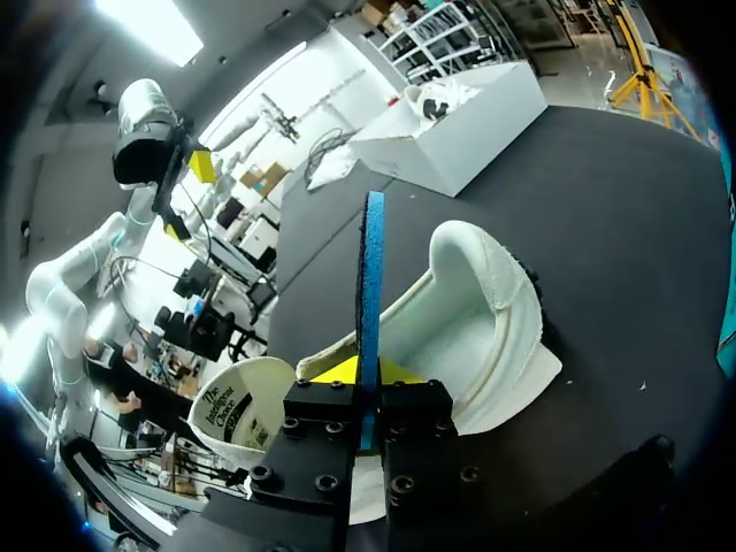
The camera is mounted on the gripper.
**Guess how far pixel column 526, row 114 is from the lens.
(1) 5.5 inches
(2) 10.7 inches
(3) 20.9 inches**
(2)

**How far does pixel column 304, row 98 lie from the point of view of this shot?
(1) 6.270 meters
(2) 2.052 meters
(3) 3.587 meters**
(3)

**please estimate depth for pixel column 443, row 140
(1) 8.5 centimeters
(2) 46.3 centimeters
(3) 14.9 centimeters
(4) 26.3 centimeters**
(4)

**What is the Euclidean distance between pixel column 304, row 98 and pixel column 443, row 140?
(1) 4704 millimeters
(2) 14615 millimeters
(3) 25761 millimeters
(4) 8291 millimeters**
(1)

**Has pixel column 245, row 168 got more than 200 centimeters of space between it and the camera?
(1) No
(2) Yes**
(2)

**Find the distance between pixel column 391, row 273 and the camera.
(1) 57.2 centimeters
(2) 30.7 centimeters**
(2)

